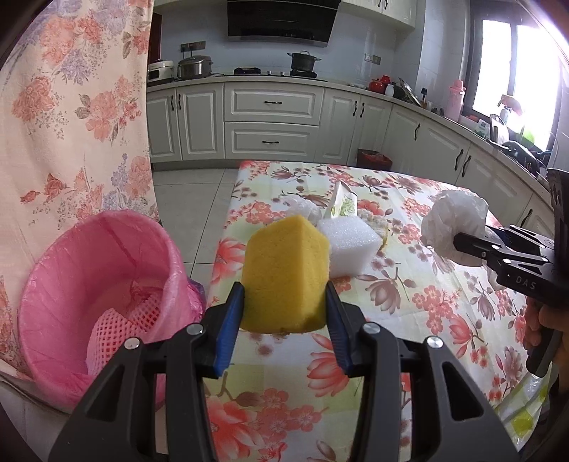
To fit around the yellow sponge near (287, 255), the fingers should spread 4.9 cm.
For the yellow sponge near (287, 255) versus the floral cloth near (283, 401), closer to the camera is the yellow sponge.
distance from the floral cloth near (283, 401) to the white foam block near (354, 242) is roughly 18.7 cm
